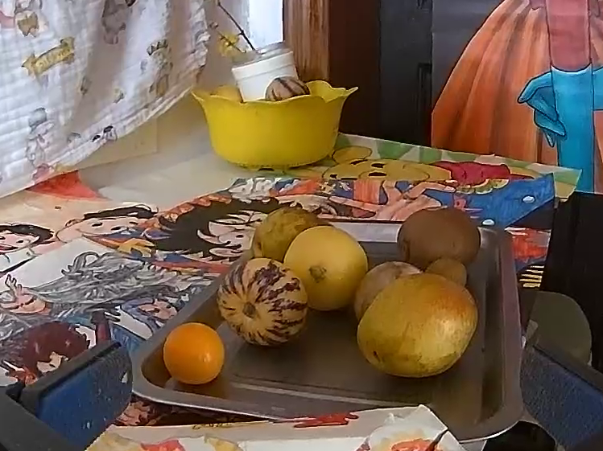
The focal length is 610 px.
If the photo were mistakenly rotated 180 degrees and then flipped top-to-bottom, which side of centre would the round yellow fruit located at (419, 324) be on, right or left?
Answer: left
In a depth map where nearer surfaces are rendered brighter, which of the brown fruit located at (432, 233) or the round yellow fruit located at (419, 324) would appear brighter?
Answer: the round yellow fruit
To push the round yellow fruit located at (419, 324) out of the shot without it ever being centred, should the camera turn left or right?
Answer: left
